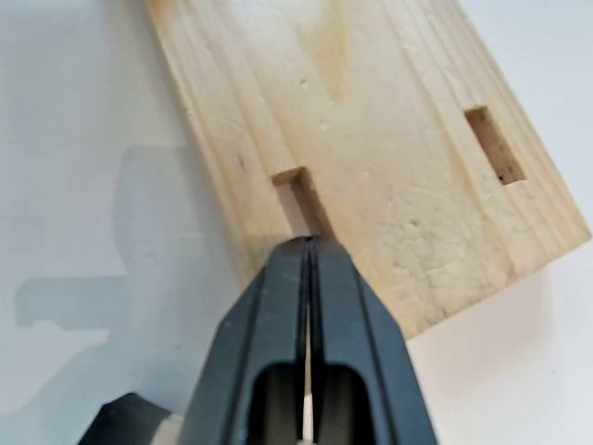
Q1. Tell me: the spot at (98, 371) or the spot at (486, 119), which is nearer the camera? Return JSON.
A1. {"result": "spot at (98, 371)"}

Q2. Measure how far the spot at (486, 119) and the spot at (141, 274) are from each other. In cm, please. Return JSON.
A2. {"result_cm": 16.7}

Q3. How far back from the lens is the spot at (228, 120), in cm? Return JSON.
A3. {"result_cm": 10.9}

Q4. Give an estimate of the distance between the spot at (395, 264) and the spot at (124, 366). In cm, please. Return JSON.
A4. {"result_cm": 10.7}

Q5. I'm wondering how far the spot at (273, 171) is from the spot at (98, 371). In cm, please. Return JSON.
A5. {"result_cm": 9.6}

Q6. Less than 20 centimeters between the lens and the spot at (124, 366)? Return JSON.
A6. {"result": true}

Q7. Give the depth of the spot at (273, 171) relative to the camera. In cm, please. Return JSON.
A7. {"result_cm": 10.7}

